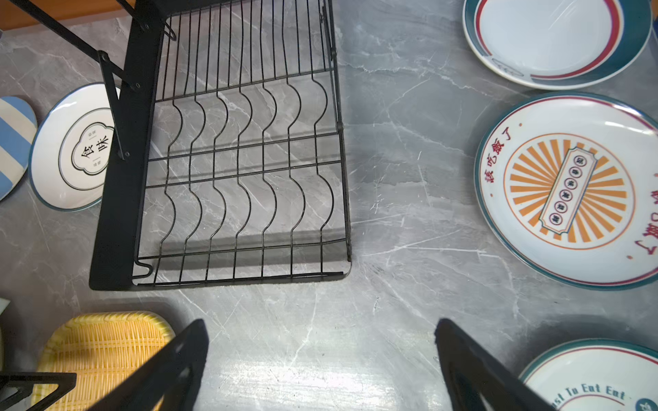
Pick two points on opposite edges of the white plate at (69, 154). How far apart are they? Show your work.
True span ≈ 19.4 cm
Opposite edges: (58, 209), (84, 86)
Apparent span = sqrt((84 - 58)^2 + (209 - 86)^2) = 126 px
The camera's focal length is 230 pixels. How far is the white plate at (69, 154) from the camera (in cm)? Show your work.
Distance = focal length * true span / apparent span = 230 * 19.4 / 126 = 35.4 cm
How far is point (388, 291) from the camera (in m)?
0.27
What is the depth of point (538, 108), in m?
0.27
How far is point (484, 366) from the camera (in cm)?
7.0
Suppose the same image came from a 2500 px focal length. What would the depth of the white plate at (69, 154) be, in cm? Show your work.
Distance = focal length * true span / apparent span = 2500 * 19.4 / 126 = 384.9 cm
